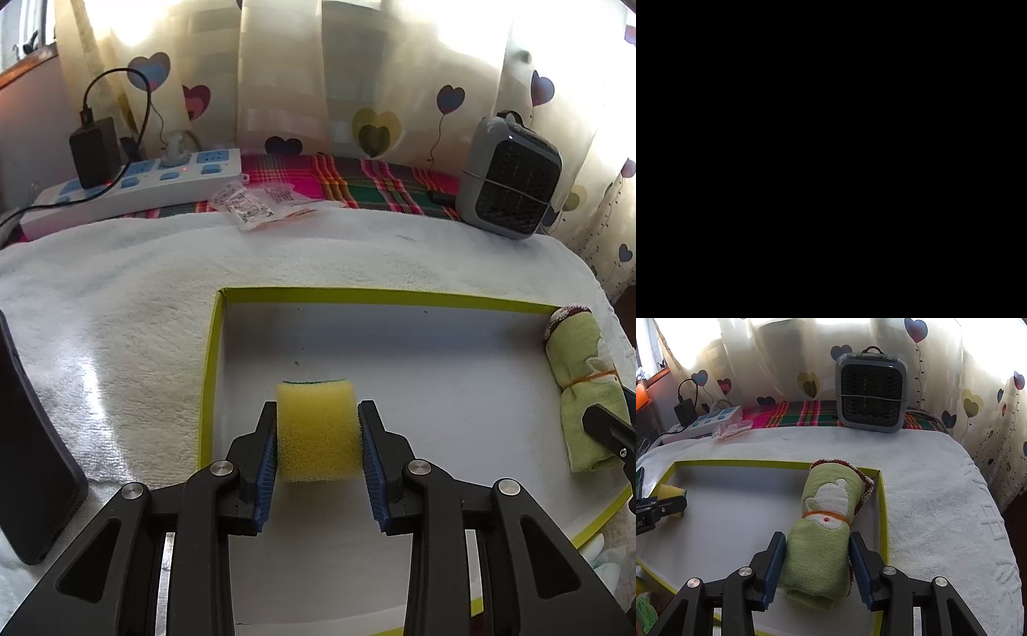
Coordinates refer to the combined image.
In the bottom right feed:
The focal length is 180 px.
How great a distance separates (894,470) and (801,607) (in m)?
0.175

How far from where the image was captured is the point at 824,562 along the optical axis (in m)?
0.093

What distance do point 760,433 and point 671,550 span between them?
0.234 meters

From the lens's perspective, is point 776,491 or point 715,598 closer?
point 715,598

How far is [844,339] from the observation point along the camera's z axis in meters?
0.283

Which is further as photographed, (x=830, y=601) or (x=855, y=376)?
(x=855, y=376)

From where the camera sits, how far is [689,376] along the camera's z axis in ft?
0.934

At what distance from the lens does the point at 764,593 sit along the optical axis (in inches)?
2.43

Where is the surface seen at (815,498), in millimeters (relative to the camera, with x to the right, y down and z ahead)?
(-11, 15, 123)

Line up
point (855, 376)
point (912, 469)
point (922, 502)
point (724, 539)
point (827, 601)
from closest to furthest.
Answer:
point (827, 601), point (724, 539), point (922, 502), point (912, 469), point (855, 376)

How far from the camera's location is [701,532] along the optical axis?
146 mm

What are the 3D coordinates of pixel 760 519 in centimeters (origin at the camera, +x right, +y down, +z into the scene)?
(-6.8, 4.1, 16.1)

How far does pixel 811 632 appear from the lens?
92 mm

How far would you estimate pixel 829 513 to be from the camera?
11.6 cm

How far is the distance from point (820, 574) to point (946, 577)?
0.402 ft

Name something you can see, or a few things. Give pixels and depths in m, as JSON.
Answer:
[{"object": "rolled green towel", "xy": [824, 529], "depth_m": 0.106}]

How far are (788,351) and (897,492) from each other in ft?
1.191

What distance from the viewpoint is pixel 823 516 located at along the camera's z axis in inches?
4.45
